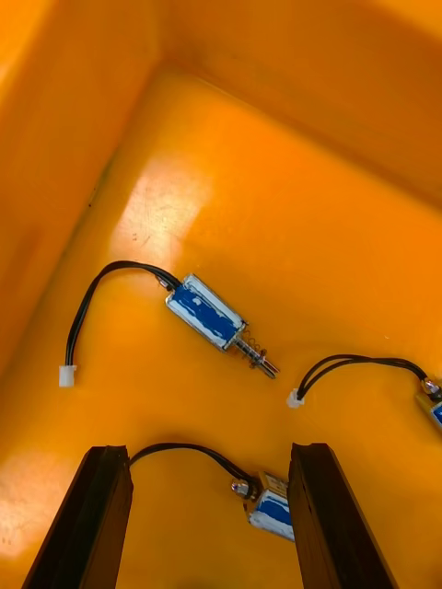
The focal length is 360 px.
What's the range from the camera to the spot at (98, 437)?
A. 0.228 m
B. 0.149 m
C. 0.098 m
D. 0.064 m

B. 0.149 m

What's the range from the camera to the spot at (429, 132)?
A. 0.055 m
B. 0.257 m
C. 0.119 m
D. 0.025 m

C. 0.119 m

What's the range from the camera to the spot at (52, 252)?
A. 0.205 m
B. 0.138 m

B. 0.138 m

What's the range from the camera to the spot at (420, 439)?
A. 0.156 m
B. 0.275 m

A. 0.156 m

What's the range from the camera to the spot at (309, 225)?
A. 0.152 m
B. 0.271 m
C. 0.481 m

A. 0.152 m

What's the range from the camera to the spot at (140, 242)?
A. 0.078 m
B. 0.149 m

B. 0.149 m

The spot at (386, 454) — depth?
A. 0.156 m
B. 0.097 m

A. 0.156 m

